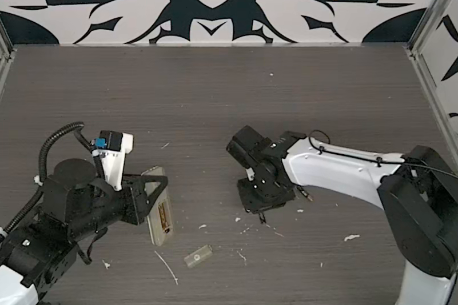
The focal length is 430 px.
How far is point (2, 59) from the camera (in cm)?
126.5
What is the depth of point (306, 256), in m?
0.865
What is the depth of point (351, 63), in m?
1.232
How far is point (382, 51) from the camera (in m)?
1.237
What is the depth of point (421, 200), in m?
0.496
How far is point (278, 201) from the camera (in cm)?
83.5
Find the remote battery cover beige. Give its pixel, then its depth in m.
(205, 252), 0.866 m
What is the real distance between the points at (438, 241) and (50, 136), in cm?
46.8
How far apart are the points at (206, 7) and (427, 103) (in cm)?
64.0
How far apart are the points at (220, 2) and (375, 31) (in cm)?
46.1
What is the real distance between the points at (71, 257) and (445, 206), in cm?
47.9
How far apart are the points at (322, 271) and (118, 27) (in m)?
0.800
